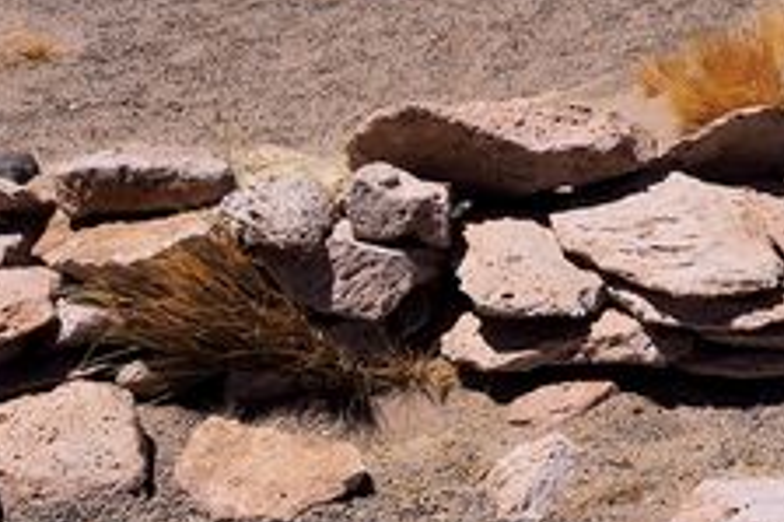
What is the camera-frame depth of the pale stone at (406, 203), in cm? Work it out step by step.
Edge pixels: (342, 208), (455, 208)
Real span across the view ≈ 31.5 cm
Apparent span = 455 - 342 = 113 px
Focal length ≈ 1680 px
Depth = focal length × real span / apparent span = 1680 × 31.5 / 113 = 468.3 cm
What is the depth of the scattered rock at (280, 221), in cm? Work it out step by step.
Edge pixels: (222, 216), (338, 216)
Real span across the view ≈ 32.6 cm
Apparent span = 338 - 222 = 116 px
Depth = focal length × real span / apparent span = 1680 × 32.6 / 116 = 472.1 cm
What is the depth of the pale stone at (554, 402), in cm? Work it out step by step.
Edge pixels: (506, 420), (615, 385)
Real span across the view ≈ 31.6 cm
Apparent span = √((615 - 506)² + (420 - 385)²) = 114 px
Depth = focal length × real span / apparent span = 1680 × 31.6 / 114 = 465.7 cm
